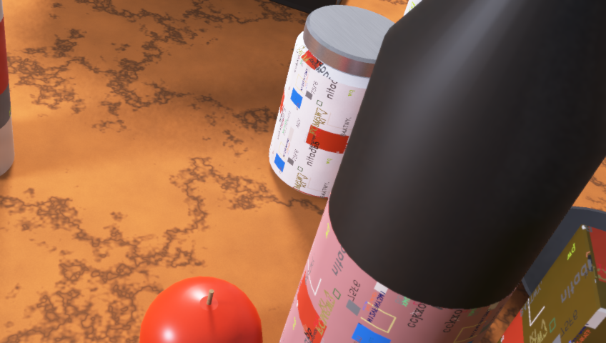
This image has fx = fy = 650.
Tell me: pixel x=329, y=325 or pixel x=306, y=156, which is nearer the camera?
pixel x=329, y=325

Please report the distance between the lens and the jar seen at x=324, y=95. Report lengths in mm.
449

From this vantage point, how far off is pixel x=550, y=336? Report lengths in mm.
222

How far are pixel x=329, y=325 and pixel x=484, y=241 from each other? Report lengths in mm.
88

